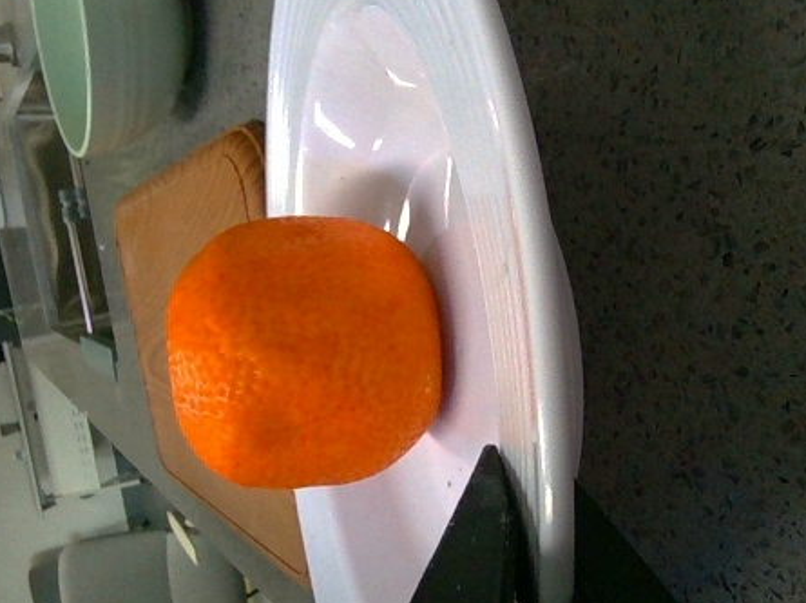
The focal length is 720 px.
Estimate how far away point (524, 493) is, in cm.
8.0
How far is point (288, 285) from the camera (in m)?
0.154
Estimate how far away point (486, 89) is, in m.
0.073
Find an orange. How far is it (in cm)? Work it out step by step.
Pixel: (301, 352)
Edges: (169, 365), (442, 339)
Size in the image = sqrt((442 - 169)^2 + (365 - 339)^2) = 274 px
Actual size: about 6.1 cm
Distance = focal length * actual size / size in the image = 720 * 6.1 / 274 = 16.0 cm
